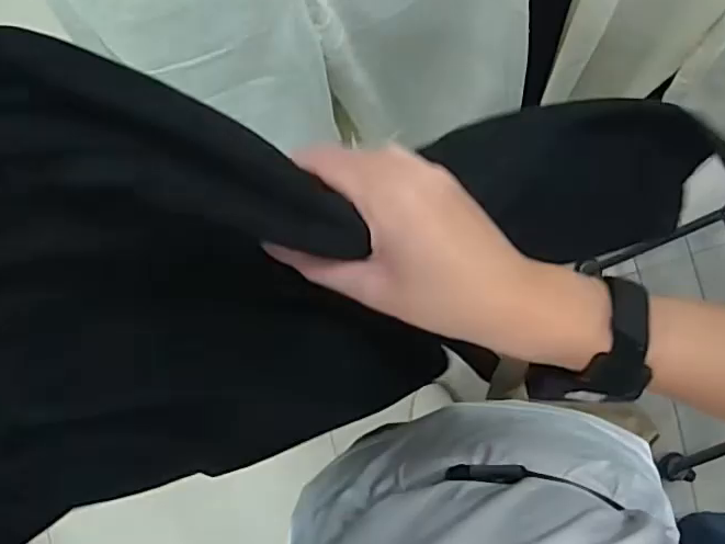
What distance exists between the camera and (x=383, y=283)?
34.2 cm

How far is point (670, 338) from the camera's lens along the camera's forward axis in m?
0.332

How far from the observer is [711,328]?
329 millimetres

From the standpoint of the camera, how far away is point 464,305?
334 millimetres

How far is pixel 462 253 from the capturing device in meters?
0.332

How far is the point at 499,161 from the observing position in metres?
0.491

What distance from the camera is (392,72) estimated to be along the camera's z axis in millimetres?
812

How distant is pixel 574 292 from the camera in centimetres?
34.1
